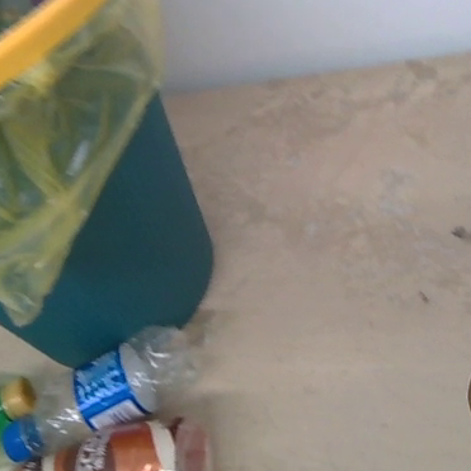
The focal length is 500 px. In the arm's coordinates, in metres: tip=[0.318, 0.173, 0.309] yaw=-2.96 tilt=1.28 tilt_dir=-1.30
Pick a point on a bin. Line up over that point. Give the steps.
Bin: pixel (23, 180)
Spot straight below the gripper: below the image
Offset right in the image ~ -0.120 m
Offset up in the image ~ 0.138 m
Image right, in the arm's axes = (cos(yaw), sin(yaw)) = (cos(-2.96), sin(-2.96)) = (-0.984, -0.181)
Image up, in the arm's axes = (-sin(yaw), cos(yaw)) = (0.181, -0.984)
Move = offset right * image right + offset up * image up = -0.120 * (-0.984, -0.181) + 0.138 * (0.181, -0.984) = (0.143, -0.114) m
New position = tip + move = (0.318, 0.173) + (0.143, -0.114) = (0.461, 0.059) m
Distance to move = sqrt(0.143**2 + (-0.114)**2) = 0.183 m
Lined up to begin with (within 0.02 m)? 0.183 >= 0.02, so no
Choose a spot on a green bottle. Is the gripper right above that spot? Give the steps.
Green bottle: pixel (12, 403)
Spot straight below the gripper: below the image
Offset right in the image ~ -0.250 m
Offset up in the image ~ 0.117 m
Image right, in the arm's axes = (cos(yaw), sin(yaw)) = (cos(-2.96), sin(-2.96)) = (-0.984, -0.181)
Image up, in the arm's axes = (-sin(yaw), cos(yaw)) = (0.181, -0.984)
Move = offset right * image right + offset up * image up = -0.250 * (-0.984, -0.181) + 0.117 * (0.181, -0.984) = (0.267, -0.070) m
New position = tip + move = (0.318, 0.173) + (0.267, -0.070) = (0.585, 0.103) m
Distance to move = sqrt(0.267**2 + (-0.070)**2) = 0.276 m
Lined up (within 0.02 m)? 0.276 >= 0.02, so no
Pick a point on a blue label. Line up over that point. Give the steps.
Blue label: pixel (104, 399)
Spot straight below the gripper: below the image
Offset right in the image ~ -0.162 m
Offset up in the image ~ 0.108 m
Image right, in the arm's axes = (cos(yaw), sin(yaw)) = (cos(-2.96), sin(-2.96)) = (-0.984, -0.181)
Image up, in the arm's axes = (-sin(yaw), cos(yaw)) = (0.181, -0.984)
Move = offset right * image right + offset up * image up = -0.162 * (-0.984, -0.181) + 0.108 * (0.181, -0.984) = (0.179, -0.077) m
New position = tip + move = (0.318, 0.173) + (0.179, -0.077) = (0.497, 0.096) m
Distance to move = sqrt(0.179**2 + (-0.077)**2) = 0.195 m
Lined up to begin with (within 0.02 m)? 0.195 >= 0.02, so no
